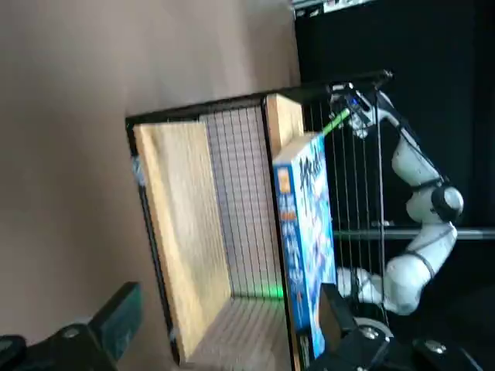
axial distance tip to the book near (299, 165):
0.104 m
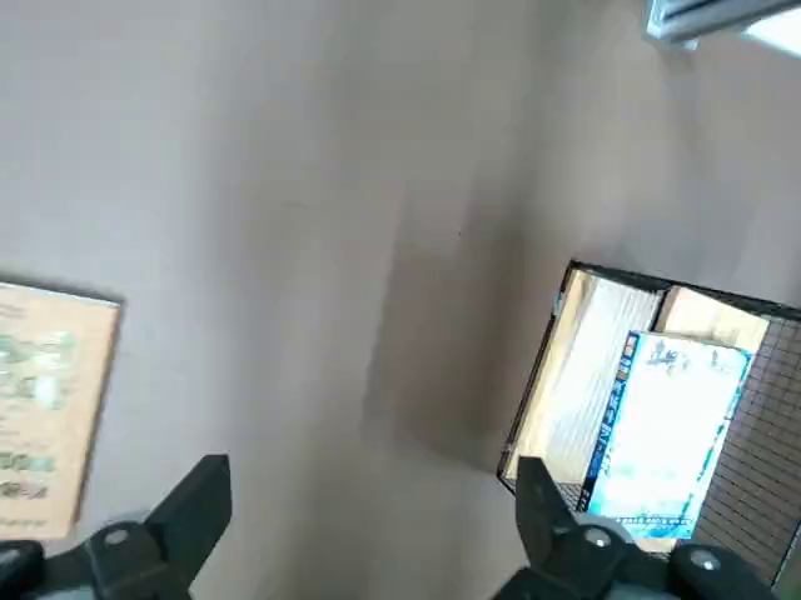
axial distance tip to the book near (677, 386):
0.335 m
